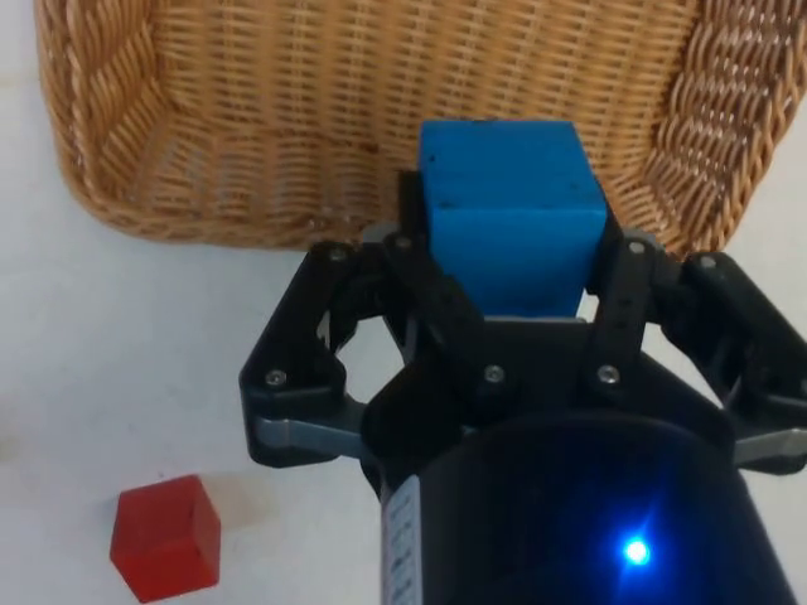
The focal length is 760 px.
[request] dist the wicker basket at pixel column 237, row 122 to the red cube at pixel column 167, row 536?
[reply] 24.5 cm.
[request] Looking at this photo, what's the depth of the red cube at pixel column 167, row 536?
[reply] 44.5 cm.
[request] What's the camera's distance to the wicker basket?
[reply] 34.1 cm.
